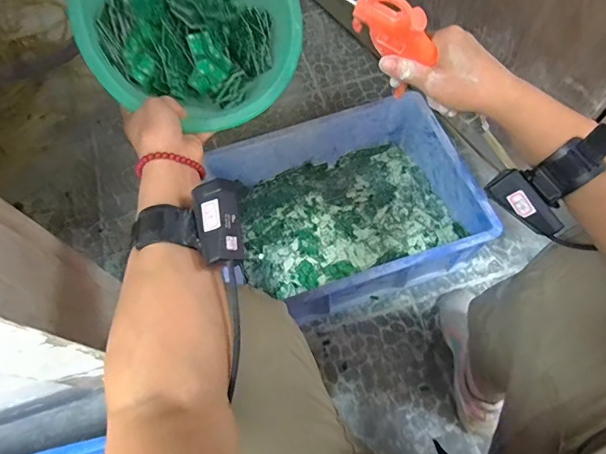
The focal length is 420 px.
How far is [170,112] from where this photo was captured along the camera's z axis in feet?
1.314

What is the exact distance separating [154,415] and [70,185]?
93.5 cm

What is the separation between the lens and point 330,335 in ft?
2.670

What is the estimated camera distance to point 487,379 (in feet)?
2.099

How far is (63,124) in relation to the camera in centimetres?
112.9

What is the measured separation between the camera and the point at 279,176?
3.099 ft

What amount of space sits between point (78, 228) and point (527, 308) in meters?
0.929

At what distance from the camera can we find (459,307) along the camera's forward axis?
0.782 meters

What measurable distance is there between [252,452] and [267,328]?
4.17 inches

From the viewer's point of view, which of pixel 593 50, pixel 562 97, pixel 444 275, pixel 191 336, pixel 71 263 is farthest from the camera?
pixel 444 275

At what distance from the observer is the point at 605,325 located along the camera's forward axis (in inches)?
14.83

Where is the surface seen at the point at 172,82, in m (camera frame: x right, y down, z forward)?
(-0.147, -0.163, 0.471)

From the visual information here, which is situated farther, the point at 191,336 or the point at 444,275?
the point at 444,275

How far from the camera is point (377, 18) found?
371 mm

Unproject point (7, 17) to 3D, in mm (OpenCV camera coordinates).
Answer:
(-958, -678, 1357)

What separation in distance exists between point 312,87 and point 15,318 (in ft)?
2.892

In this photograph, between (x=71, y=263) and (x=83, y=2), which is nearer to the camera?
(x=83, y=2)

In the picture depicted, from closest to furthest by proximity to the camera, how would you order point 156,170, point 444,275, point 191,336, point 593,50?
point 191,336
point 156,170
point 593,50
point 444,275

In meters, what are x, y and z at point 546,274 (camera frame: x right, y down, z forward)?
(0.251, 0.049, 0.427)

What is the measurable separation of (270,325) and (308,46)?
3.206 feet

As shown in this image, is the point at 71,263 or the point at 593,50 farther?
the point at 593,50

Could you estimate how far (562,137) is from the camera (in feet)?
1.141

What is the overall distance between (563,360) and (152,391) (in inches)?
14.90
